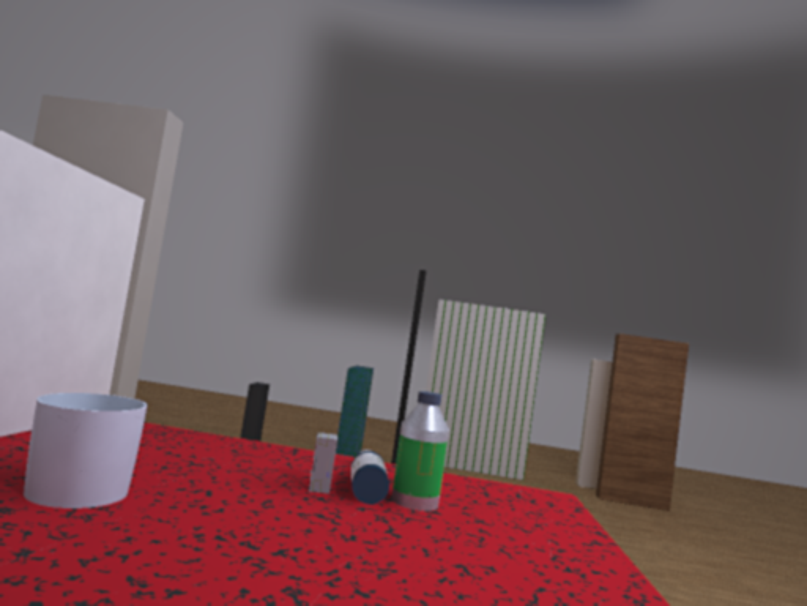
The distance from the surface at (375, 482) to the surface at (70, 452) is 31.8 cm.
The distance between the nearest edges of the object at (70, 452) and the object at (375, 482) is 23.7 cm.
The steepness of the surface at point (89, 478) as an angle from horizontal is 87°.
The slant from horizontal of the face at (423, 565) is 0°.
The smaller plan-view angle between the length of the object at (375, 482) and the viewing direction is 6°.
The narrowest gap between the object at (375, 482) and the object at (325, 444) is 2.5 cm.
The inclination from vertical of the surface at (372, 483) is 0°.
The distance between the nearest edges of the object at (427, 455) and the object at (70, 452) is 29.2 cm.
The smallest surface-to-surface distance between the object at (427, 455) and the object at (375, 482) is 0.8 cm.
